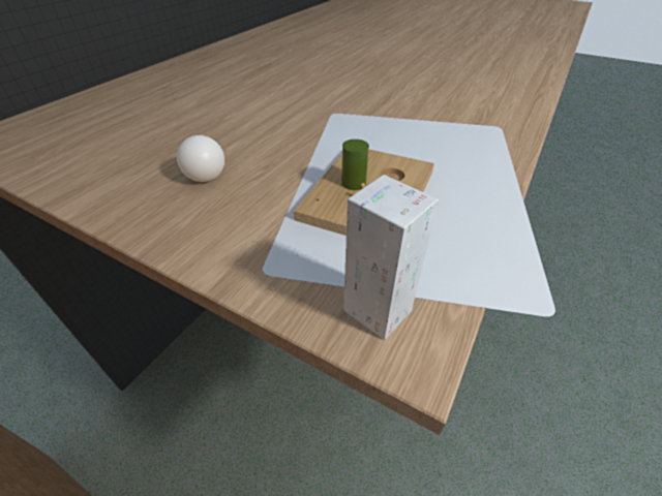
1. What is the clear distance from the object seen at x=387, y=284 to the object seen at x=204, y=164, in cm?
28.8
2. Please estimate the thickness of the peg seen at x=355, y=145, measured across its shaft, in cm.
3.6
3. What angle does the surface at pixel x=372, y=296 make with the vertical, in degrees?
0
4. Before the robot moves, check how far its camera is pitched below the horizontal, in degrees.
44
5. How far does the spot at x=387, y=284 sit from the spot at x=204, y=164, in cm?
34.3
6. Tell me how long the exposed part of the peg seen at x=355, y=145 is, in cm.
6.0
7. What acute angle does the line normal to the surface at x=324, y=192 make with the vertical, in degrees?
0
